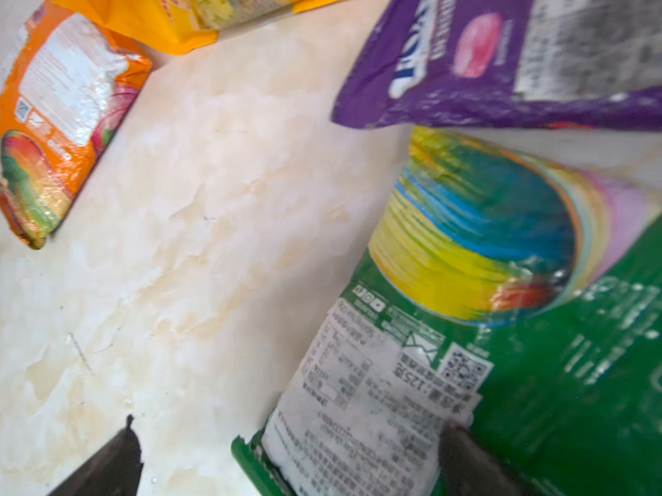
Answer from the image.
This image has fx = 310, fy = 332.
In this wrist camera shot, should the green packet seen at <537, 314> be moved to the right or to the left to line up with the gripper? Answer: Left.
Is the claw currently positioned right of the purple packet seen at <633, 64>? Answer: No.
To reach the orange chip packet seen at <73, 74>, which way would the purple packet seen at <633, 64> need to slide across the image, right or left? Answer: Left.
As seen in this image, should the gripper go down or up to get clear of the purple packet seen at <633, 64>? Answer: Down.
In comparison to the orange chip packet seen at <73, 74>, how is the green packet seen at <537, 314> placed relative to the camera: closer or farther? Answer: Closer.
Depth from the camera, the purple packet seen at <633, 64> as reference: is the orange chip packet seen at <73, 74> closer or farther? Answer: Farther.
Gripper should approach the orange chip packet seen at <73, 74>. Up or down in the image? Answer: Up.
